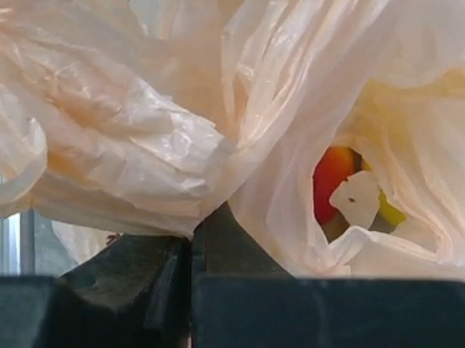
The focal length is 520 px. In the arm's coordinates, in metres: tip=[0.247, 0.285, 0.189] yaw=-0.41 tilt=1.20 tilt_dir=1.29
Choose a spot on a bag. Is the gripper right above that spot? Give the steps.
Bag: at (457, 96)
Spot straight below the gripper: (196, 185)
Error right in the image ~ 0.079 m
Error up in the image ~ 0.039 m
Image right, in the arm's axes = (cos(yaw), sin(yaw)) = (cos(-0.41), sin(-0.41)) = (0.917, -0.399)
Image up, in the arm's axes = (-sin(yaw), cos(yaw)) = (0.399, 0.917)
Move = error right * image right + error up * image up = 0.079 * (0.917, -0.399) + 0.039 * (0.399, 0.917) = (0.088, 0.004) m
Goal = tip + move = (0.247, 0.285) + (0.088, 0.004) = (0.335, 0.289) m
Distance to move = sqrt(0.088**2 + 0.004**2) = 0.088 m
Lined up (within 0.02 m)? 0.088 >= 0.02, so no
